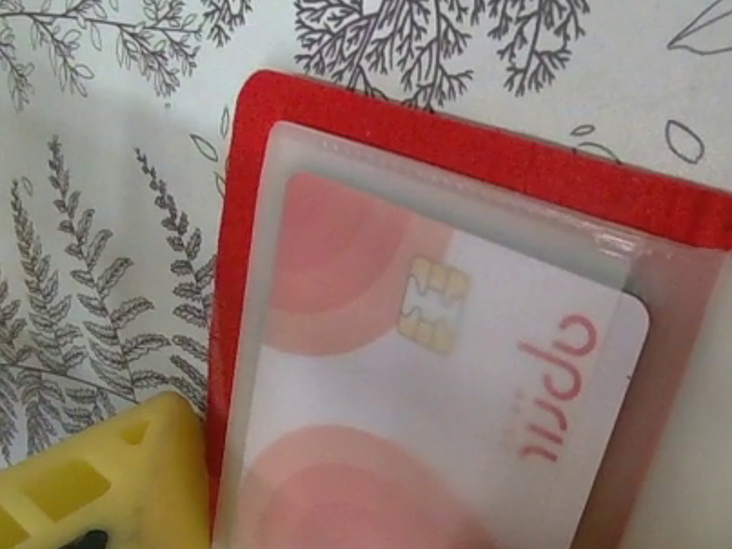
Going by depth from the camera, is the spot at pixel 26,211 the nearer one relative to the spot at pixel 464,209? No
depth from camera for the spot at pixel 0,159 About 17.1 centimetres
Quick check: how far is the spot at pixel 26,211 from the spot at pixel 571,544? About 13.8 centimetres
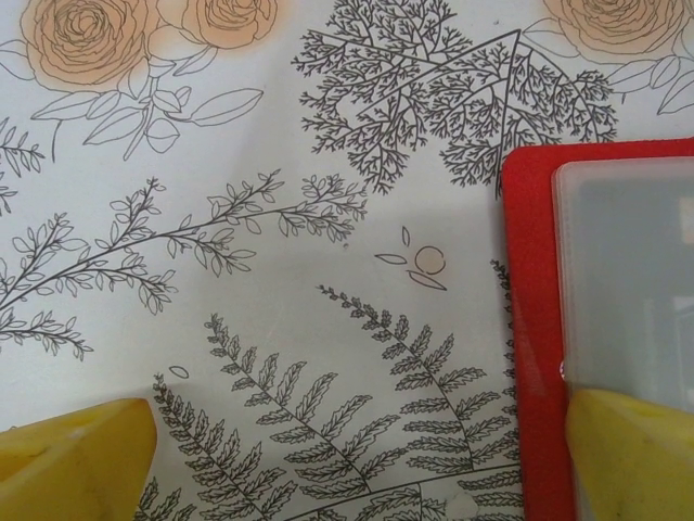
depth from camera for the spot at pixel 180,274 About 10.8 centimetres
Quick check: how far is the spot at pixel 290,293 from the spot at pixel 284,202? About 2.4 centimetres
